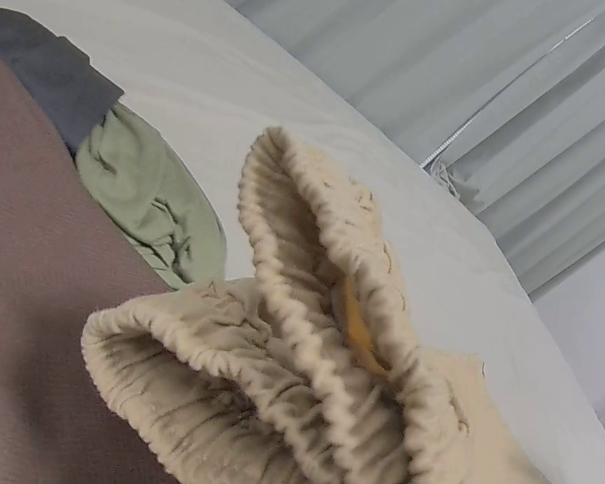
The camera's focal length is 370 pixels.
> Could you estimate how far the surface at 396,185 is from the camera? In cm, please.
83.7
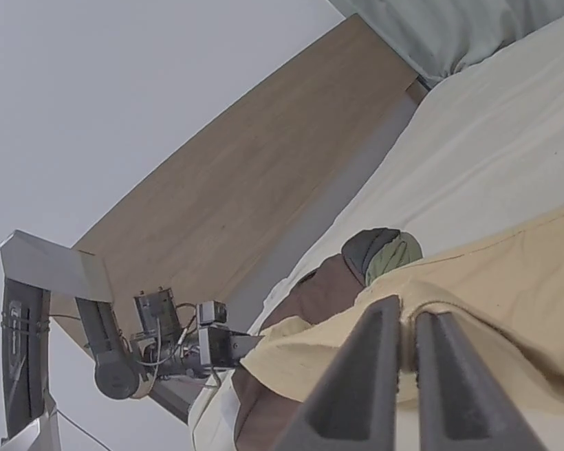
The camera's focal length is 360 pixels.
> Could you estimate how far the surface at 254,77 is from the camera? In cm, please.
123.2
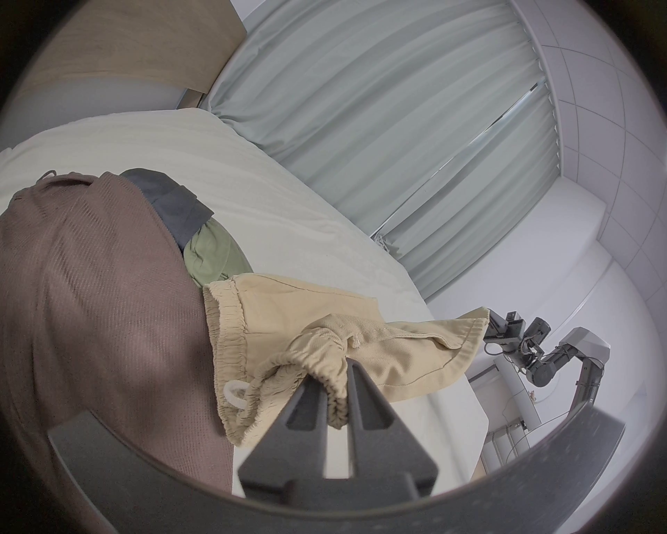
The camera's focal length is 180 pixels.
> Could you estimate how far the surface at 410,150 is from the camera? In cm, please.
100.1
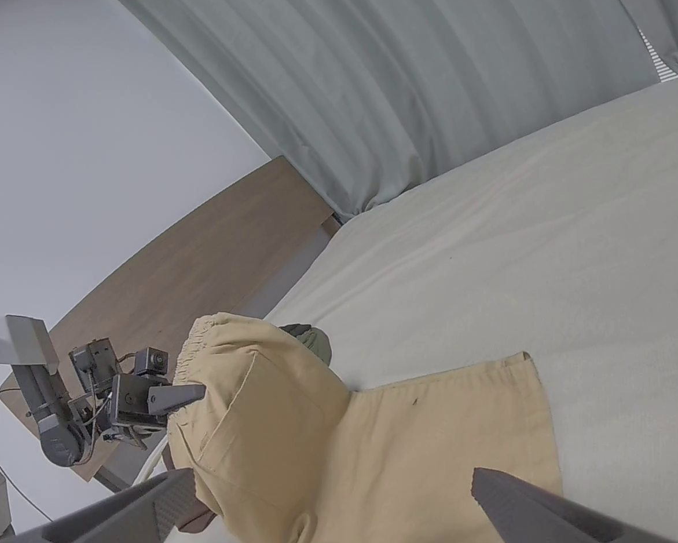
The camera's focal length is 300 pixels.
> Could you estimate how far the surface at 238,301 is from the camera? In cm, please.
109.1
